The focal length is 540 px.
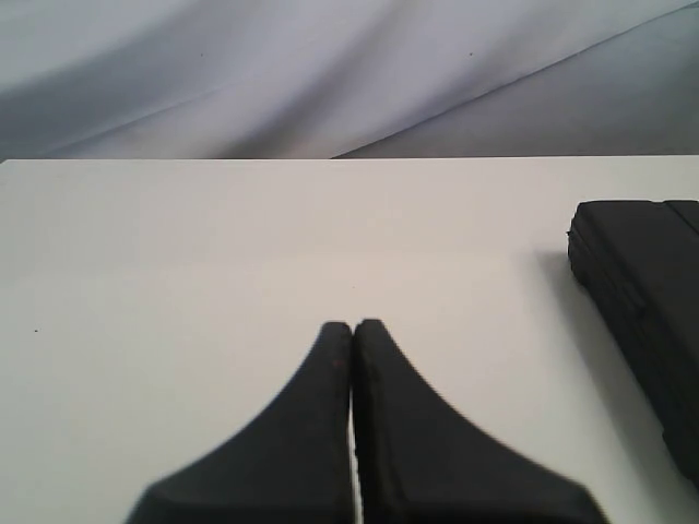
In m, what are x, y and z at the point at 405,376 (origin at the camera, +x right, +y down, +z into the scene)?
(0.010, 0.023, 0.090)

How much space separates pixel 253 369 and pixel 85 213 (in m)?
0.315

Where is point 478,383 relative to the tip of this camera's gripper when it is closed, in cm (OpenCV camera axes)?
(8.5, 6.4, 23.7)

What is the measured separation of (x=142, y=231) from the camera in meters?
0.537

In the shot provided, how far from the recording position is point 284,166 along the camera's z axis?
2.199 ft

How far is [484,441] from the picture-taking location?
70 mm

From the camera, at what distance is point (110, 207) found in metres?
0.582

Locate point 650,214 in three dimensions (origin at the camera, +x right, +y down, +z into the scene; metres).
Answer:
(0.244, -0.019, 0.438)

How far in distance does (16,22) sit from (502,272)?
2.698 feet

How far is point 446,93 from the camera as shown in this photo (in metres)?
0.898

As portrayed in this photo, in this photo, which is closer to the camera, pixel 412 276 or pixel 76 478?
pixel 76 478

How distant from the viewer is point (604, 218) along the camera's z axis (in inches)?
17.08

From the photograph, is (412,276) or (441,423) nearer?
(441,423)

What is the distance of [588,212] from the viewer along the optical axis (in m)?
0.448

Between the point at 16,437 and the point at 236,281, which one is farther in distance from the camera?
the point at 236,281

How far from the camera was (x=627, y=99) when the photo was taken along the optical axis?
91.5 centimetres

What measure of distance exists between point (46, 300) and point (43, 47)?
1.905ft

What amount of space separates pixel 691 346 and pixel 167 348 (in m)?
0.335

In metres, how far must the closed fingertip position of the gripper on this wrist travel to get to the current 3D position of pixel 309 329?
0.291

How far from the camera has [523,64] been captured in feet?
2.881

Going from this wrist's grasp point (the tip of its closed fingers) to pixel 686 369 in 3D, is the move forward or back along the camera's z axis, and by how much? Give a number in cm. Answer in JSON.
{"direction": "forward", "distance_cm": 17.0}

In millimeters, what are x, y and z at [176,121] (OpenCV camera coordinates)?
(-289, -196, 911)

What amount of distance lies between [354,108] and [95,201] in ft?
1.507

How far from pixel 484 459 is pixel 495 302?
1.242 feet

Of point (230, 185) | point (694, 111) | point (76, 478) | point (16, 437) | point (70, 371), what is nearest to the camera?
point (76, 478)

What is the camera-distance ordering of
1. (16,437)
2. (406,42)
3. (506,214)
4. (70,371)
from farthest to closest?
(406,42)
(506,214)
(70,371)
(16,437)

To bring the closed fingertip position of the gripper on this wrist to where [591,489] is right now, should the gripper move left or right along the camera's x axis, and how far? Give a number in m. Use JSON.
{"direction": "right", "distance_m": 0.129}
